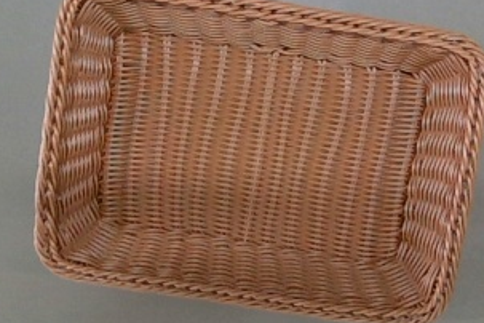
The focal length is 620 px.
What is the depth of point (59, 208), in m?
0.517
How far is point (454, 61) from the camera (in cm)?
50.6
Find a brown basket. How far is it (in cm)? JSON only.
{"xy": [251, 152], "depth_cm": 56.1}
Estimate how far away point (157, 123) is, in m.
0.558
